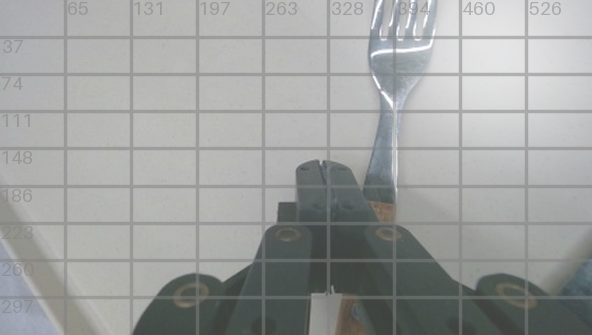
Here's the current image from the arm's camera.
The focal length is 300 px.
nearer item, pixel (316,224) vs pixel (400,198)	pixel (316,224)
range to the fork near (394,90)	0.118 metres
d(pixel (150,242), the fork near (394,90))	0.129 metres
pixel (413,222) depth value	0.111 metres
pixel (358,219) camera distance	0.076 metres
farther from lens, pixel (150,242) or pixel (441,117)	pixel (150,242)
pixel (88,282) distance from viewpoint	0.152 metres
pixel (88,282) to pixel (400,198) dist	0.156 metres
